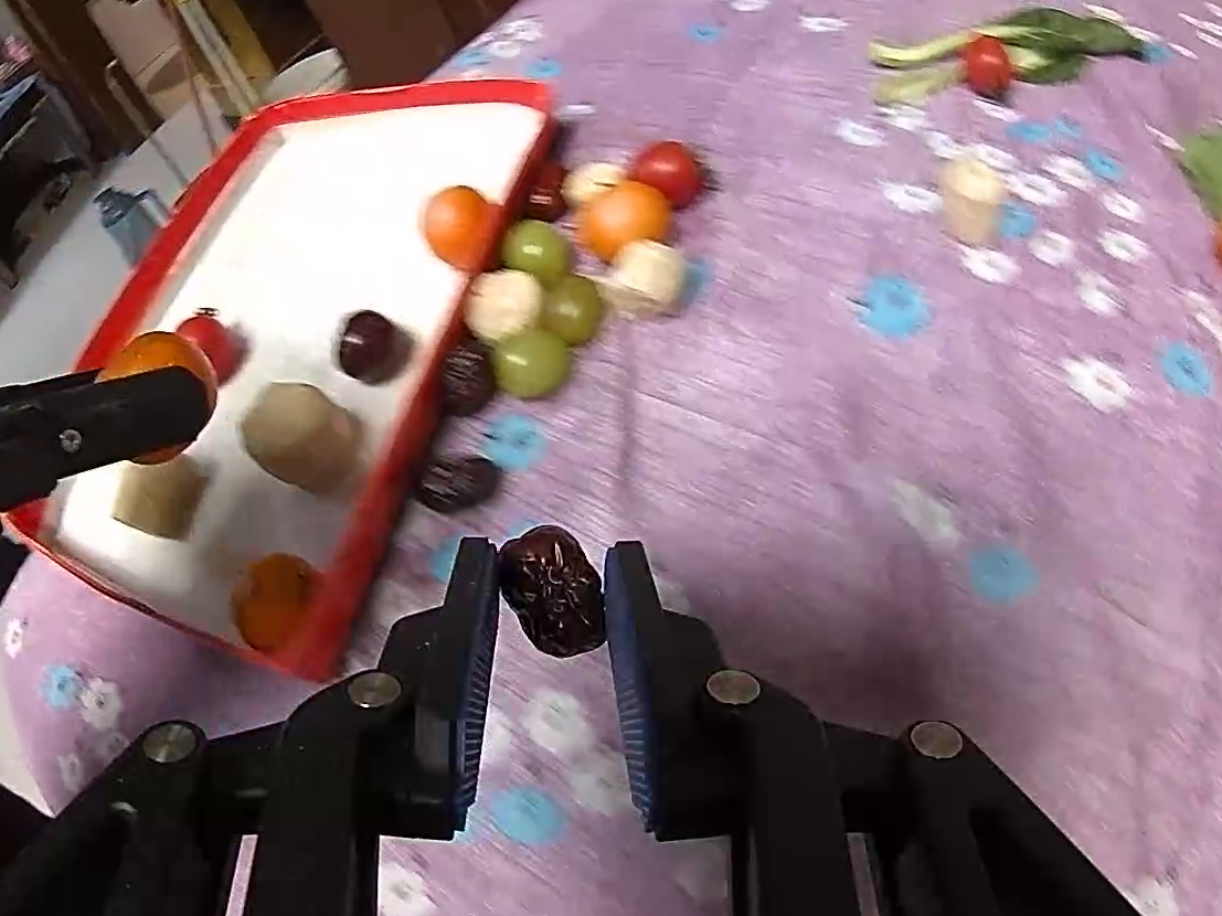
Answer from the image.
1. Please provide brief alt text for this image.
Gripper holding a dark wrinkled fruit
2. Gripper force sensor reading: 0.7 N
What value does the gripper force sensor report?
The gripper force sensor reports 0.7 N.
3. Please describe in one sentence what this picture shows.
A black gripper holds a dark, wrinkled, date-like fruit above a purple floral tablecloth, beside a white tray with a red rim and an assortment of small fruits and pale pieces of food.
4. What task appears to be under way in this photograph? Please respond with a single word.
Sorting
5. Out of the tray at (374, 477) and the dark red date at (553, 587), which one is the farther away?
The tray is farther.
